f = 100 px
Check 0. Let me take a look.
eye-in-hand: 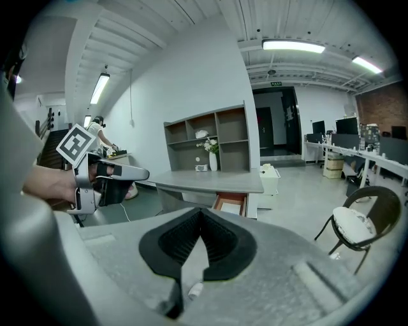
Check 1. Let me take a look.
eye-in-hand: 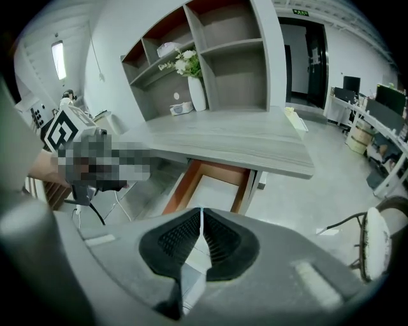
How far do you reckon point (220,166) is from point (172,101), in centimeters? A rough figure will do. 63 cm.
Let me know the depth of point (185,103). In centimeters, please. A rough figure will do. 52 cm.
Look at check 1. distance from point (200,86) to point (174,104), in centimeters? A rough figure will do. 29 cm.
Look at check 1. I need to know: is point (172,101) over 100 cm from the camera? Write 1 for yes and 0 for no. 0
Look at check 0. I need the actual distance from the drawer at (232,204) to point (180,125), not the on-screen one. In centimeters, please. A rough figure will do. 97 cm.
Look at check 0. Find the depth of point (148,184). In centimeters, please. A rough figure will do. 169 cm.
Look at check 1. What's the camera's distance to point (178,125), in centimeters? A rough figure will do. 38 cm.
